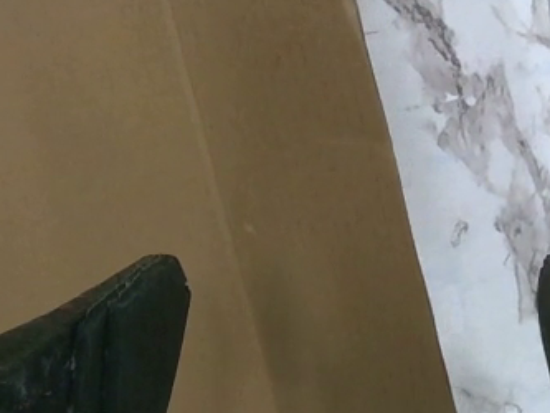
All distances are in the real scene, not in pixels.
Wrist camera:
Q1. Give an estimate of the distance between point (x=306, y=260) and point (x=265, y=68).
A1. Roughly 4.7 centimetres.

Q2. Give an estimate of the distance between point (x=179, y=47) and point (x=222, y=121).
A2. Roughly 2.3 centimetres.

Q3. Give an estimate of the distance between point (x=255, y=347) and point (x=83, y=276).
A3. Roughly 6.8 centimetres.

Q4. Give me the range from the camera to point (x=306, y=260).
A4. Roughly 17.6 centimetres.

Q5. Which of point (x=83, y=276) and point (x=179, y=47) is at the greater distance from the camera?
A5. Point (x=83, y=276).

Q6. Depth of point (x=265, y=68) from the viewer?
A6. Roughly 17.3 centimetres.

